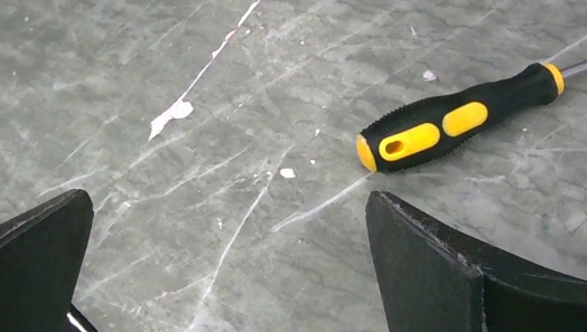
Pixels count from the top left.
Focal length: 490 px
depth at the spot at x=198, y=89:
29.6 centimetres
the spot at x=346, y=30 vs the spot at x=575, y=157 farther:
The spot at x=346, y=30
additional distance the spot at x=294, y=244 beyond the spot at x=577, y=293:
18.7 centimetres
range the spot at x=352, y=315 to the spot at x=577, y=293:
18.2 centimetres
spatial distance the spot at x=570, y=223 to the spot at x=575, y=157:
3.3 centimetres
depth of the spot at x=352, y=315:
24.7 centimetres
estimated depth of the spot at x=570, y=223:
24.2 centimetres
3D dist the spot at x=346, y=30 to the spot at x=294, y=244:
12.9 centimetres
